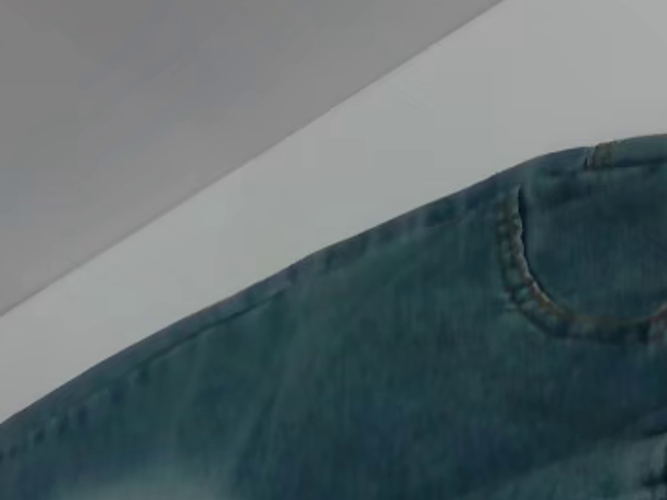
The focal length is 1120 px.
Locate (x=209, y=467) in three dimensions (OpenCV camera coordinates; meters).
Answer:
(-0.050, 0.088, 0.454)

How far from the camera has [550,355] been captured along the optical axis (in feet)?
1.172

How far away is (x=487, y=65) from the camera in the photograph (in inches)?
18.69

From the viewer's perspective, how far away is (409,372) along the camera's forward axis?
1.307 feet

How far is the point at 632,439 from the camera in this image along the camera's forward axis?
0.297m

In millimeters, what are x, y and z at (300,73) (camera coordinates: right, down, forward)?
(-16, -83, 530)

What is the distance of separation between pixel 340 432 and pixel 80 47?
0.756 feet

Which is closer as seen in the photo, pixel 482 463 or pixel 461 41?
pixel 482 463

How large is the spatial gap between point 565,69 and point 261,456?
7.50 inches

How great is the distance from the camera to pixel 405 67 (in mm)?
518

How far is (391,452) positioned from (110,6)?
0.244 m

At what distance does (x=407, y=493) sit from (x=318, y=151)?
21.0cm

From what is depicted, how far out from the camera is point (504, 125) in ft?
1.470

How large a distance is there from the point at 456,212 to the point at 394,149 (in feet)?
0.247

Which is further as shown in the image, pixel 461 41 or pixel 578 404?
pixel 461 41

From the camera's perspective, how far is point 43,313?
65.3 centimetres

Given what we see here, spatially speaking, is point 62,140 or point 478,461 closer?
point 478,461

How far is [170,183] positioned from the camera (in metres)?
0.594

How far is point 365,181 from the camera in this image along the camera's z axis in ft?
1.626

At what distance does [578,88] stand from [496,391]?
13.0cm

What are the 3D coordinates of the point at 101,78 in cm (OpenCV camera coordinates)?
(-11.1, -8.2, 53.8)
